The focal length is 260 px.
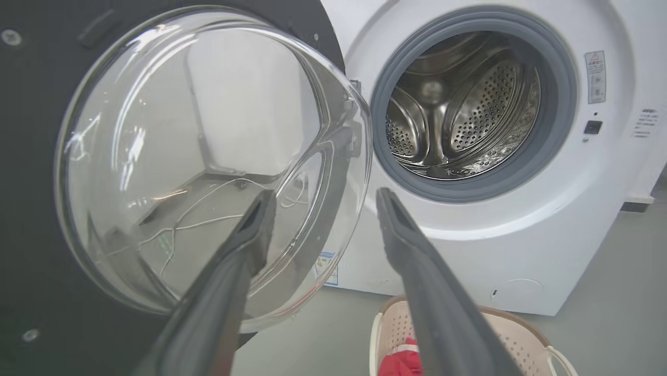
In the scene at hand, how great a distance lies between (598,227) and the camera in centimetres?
48.0

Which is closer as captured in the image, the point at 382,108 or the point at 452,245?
the point at 382,108

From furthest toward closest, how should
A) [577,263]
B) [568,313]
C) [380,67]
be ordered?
[568,313]
[577,263]
[380,67]

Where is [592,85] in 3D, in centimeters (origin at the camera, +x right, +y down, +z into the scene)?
(41.3, -16.3, 38.9)

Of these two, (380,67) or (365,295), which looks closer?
(380,67)

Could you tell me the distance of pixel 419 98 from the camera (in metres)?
0.804

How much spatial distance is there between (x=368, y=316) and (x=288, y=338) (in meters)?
0.201

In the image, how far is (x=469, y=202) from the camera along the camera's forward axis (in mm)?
526

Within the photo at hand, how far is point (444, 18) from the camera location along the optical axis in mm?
388

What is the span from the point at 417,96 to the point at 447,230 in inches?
17.67

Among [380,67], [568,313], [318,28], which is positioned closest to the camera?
[318,28]

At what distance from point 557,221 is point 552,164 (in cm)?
11.6

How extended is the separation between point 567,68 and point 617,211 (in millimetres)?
292

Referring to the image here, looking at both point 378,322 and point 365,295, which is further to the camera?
point 365,295

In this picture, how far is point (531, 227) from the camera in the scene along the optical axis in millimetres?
507

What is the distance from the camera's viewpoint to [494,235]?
532mm

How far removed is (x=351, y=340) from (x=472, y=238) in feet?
1.173

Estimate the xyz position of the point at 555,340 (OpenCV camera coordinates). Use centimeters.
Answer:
(51.6, 35.5, 58.5)

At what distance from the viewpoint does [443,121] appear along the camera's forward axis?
83.0 cm

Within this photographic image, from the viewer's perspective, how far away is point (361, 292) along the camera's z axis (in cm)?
71.7

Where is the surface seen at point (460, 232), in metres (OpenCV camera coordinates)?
(0.272, 0.096, 0.555)

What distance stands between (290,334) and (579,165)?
694 mm

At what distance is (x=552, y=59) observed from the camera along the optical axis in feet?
1.255
